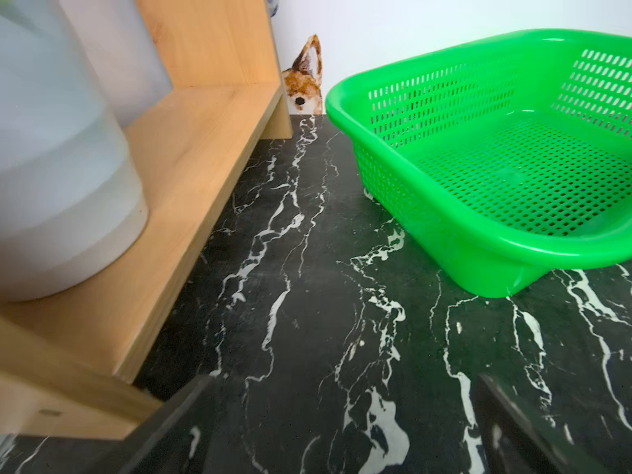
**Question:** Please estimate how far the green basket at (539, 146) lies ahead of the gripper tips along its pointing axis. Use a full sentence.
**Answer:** The forward distance from the fingertips along the gripper's pointing direction to the green basket at (539, 146) is 0.300 metres.

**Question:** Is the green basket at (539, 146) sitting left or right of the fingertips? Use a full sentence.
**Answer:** To grasp the green basket at (539, 146), the jaws have to slide right.

